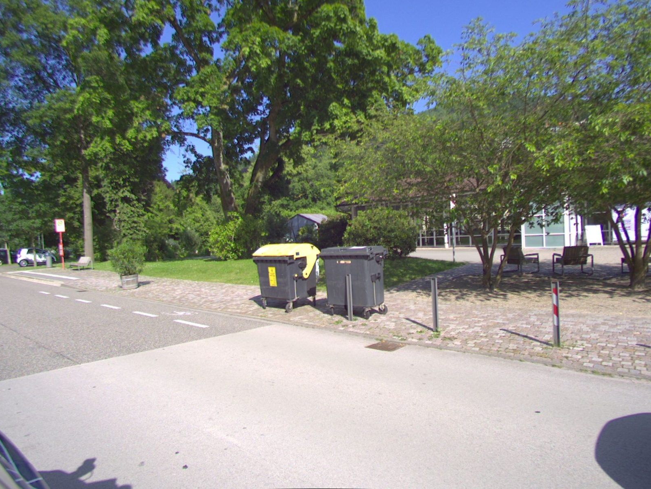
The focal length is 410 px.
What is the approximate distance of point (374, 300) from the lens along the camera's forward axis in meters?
7.66

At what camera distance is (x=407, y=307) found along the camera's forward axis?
8459 millimetres

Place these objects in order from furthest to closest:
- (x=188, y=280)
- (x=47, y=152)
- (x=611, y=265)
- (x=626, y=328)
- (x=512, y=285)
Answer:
(x=47, y=152)
(x=188, y=280)
(x=611, y=265)
(x=512, y=285)
(x=626, y=328)

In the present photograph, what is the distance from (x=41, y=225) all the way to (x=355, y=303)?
1320 inches

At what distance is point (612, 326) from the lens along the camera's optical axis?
6207 millimetres

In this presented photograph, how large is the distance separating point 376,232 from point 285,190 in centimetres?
1458

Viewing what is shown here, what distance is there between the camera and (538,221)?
9714 millimetres

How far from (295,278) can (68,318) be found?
522cm

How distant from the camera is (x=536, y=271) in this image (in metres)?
12.4

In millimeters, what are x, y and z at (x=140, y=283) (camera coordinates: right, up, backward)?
(-7571, -1536, -16621)

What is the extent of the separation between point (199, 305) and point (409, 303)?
5.44 meters

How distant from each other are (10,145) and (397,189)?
97.7 feet

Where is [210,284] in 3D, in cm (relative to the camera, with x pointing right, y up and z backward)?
(-418, -141, -1474)

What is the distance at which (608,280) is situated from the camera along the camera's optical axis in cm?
1000

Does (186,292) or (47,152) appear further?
(47,152)

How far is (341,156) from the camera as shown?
8602mm

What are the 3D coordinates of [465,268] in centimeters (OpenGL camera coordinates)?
(492, -82, -1429)

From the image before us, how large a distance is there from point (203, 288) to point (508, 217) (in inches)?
383

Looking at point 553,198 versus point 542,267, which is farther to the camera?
point 542,267

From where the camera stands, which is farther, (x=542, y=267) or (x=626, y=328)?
(x=542, y=267)

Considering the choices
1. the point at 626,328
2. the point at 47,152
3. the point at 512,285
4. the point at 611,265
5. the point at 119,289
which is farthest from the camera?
the point at 47,152

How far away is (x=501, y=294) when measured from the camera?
362 inches

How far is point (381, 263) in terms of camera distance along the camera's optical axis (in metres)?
7.86
